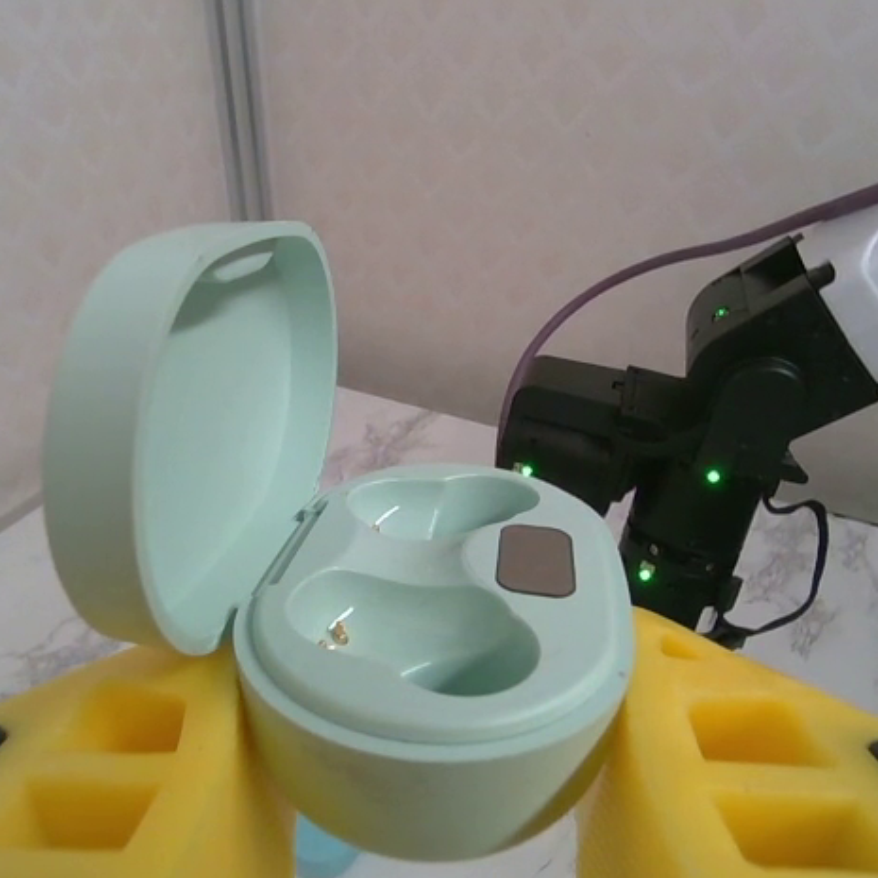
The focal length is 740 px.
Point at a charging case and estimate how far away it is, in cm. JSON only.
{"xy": [425, 624], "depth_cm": 7.6}
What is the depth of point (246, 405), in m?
0.095
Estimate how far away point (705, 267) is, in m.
0.654
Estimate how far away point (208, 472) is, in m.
0.086
